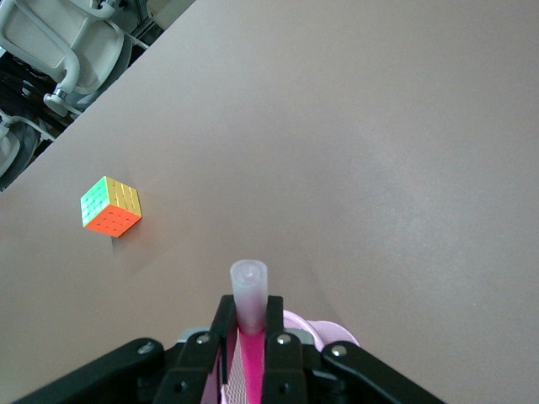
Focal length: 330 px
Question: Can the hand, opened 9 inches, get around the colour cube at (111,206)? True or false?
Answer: True.

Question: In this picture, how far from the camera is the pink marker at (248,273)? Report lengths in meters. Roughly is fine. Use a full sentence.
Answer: The camera sees the pink marker at (248,273) at a depth of 0.15 meters.

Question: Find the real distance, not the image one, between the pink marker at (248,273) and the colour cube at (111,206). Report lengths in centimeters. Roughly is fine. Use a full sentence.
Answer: In the real scene, the pink marker at (248,273) and the colour cube at (111,206) are separated by 39 centimeters, point to point.

